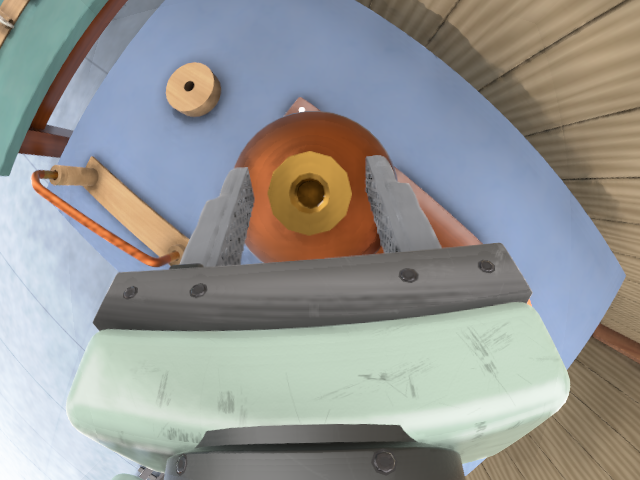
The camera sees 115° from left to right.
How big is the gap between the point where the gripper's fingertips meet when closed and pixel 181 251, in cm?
31.6

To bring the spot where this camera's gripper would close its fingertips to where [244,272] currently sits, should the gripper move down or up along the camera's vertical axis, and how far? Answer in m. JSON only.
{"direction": "down", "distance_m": 0.040}

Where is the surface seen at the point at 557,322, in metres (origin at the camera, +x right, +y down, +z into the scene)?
(0.427, 0.148, 0.452)

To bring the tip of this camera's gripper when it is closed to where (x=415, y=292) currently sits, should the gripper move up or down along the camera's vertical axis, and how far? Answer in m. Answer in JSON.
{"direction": "down", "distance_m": 0.043}

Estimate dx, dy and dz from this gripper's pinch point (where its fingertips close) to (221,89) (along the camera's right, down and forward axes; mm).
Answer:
(-134, -182, 244)

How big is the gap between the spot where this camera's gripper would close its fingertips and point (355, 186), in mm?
29

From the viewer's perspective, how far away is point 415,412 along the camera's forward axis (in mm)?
47

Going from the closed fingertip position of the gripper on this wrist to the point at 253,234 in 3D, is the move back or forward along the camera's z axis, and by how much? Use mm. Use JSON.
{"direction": "forward", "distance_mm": 33}

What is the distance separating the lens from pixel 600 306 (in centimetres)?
44.9

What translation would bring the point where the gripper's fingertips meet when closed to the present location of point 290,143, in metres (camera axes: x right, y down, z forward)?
(-0.011, -0.023, 0.016)

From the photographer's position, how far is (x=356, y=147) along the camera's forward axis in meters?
0.182

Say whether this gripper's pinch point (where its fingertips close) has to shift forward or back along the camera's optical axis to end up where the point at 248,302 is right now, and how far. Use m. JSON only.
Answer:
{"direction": "back", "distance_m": 0.091}

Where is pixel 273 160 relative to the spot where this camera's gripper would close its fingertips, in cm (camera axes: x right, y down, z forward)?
(-2.0, -1.3, 1.5)

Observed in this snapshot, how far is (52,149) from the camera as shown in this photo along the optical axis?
466 millimetres

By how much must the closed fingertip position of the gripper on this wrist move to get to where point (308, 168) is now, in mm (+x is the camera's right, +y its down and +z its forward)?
(1, 1, -28)

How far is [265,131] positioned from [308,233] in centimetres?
9.1

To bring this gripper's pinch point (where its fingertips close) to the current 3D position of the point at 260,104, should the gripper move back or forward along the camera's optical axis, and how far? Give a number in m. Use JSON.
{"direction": "forward", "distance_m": 0.248}

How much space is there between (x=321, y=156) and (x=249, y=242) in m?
0.091

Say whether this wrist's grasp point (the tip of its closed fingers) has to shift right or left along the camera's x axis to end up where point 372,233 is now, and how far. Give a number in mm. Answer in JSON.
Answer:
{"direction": "right", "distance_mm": 38}

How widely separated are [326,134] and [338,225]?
0.054m
